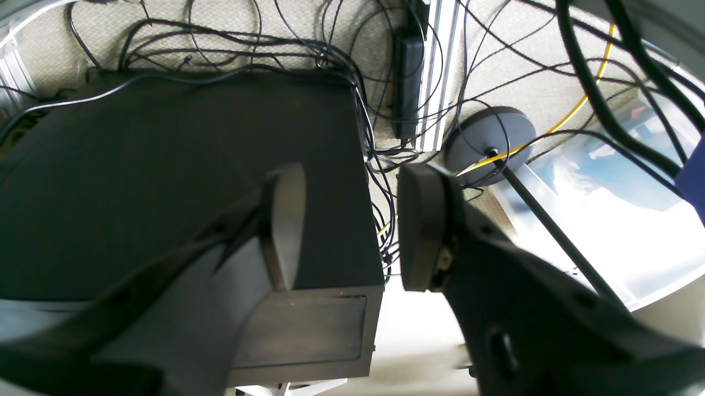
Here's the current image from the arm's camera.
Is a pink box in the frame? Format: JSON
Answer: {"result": false}
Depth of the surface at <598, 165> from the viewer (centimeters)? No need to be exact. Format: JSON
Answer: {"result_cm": 82}
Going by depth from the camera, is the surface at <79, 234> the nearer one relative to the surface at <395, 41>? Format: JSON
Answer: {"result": true}
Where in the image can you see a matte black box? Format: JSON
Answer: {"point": [176, 181]}
